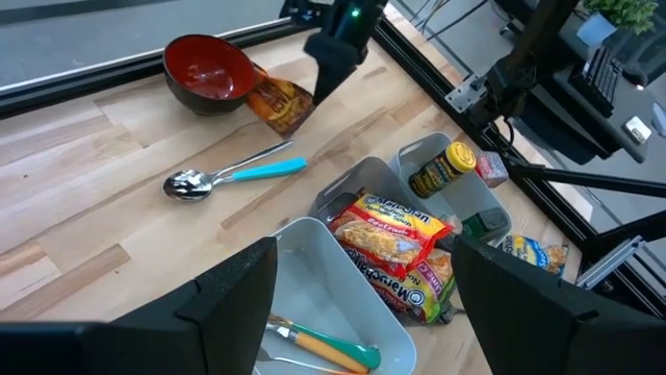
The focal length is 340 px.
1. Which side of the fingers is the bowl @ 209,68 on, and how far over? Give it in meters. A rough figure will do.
0.19 left
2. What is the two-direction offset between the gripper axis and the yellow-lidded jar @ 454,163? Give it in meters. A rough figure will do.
0.16 right, 0.08 down
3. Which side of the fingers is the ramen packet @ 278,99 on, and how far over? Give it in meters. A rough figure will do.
0.10 left
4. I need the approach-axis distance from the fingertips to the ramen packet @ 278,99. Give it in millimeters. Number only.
410
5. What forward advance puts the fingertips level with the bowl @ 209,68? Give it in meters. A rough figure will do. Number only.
0.40
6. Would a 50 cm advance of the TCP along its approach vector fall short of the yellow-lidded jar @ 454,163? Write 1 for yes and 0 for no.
0
